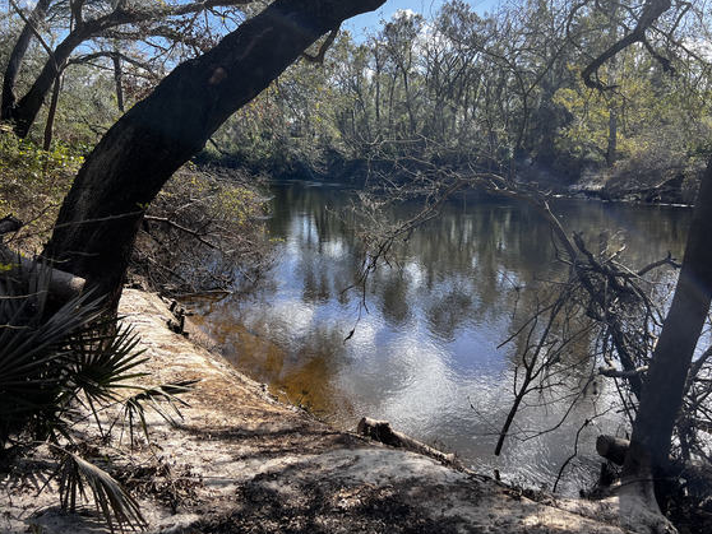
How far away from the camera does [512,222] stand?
25.3 metres

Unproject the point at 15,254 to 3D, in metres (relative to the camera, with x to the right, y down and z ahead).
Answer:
(-2.22, -0.08, 3.28)

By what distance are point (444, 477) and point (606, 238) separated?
13.4 feet

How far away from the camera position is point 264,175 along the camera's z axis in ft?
54.4

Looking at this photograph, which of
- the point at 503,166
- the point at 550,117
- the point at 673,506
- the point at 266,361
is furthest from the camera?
the point at 550,117

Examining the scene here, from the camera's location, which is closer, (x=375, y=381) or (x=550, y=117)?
(x=375, y=381)

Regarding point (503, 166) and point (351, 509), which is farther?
point (503, 166)

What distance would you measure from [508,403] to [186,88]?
23.2 feet

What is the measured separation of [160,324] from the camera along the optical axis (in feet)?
24.8

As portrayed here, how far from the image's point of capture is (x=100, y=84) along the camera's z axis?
711 inches

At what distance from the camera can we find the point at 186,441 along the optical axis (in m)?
3.97

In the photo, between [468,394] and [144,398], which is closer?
[144,398]

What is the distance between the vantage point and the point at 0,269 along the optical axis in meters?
2.72

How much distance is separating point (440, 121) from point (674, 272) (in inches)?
306

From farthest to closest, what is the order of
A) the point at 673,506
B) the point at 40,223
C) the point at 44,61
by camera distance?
the point at 44,61, the point at 40,223, the point at 673,506

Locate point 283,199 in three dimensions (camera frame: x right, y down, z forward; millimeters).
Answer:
(-4890, -4590, 34033)

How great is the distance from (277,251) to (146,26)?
9538 millimetres

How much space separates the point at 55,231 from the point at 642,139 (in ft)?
104

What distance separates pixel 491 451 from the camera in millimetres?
7134

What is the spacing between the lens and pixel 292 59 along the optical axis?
416cm

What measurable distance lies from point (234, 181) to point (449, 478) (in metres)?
11.4

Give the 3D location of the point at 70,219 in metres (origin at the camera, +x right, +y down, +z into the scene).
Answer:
(-2.26, -0.37, 3.98)

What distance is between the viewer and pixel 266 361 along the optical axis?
9884 millimetres
